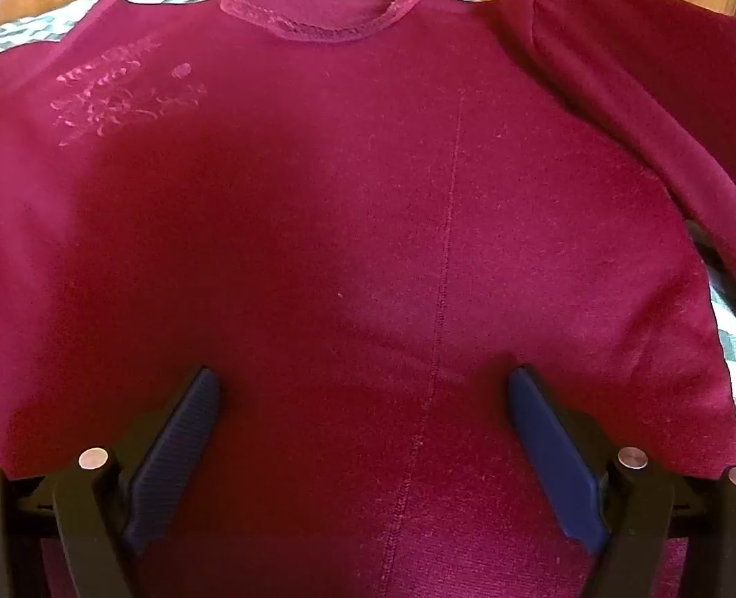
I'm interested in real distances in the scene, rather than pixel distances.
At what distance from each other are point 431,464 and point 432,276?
57 millimetres

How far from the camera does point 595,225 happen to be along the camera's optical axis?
14.0 centimetres

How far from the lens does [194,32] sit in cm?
22.3

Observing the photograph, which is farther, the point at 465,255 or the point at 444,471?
the point at 465,255

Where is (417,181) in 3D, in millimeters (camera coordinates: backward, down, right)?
(-150, -42, 18)

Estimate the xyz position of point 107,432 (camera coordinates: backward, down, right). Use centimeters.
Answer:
(-9.9, 3.9, -7.2)

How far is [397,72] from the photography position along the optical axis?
18.8 cm

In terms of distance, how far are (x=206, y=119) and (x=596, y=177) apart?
0.565 feet

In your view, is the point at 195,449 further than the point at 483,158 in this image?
No

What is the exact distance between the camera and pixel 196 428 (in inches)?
3.55

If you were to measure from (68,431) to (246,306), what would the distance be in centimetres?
6.8

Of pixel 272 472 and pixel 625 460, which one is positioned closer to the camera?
pixel 625 460

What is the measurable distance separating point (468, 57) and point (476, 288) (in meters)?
0.143

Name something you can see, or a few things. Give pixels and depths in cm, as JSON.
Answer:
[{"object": "dark red long-sleeved sweater", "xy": [339, 230], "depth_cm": 13.8}]

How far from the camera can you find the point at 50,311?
12.0 cm

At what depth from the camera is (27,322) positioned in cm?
11.6

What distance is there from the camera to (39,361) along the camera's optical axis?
0.109 m

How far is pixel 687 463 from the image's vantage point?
0.094 meters
